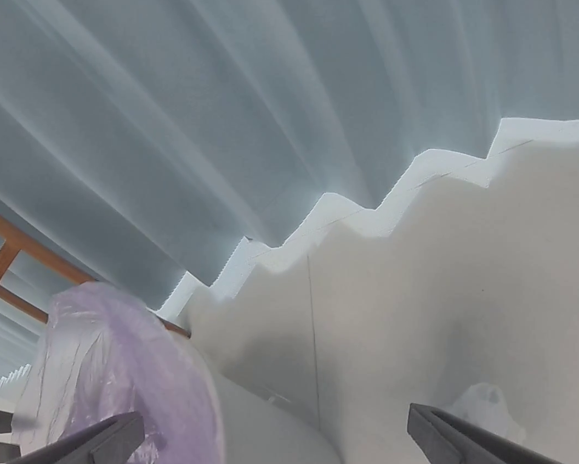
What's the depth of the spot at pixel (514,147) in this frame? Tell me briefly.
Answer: The spot at pixel (514,147) sits 17.9 inches from the camera.
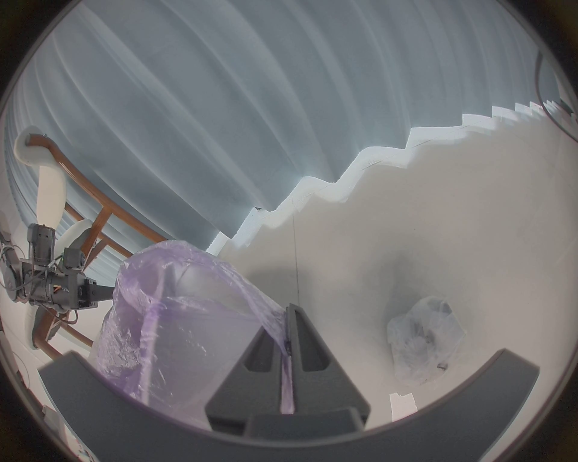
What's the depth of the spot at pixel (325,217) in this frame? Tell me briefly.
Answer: The spot at pixel (325,217) sits 14.2 inches from the camera.
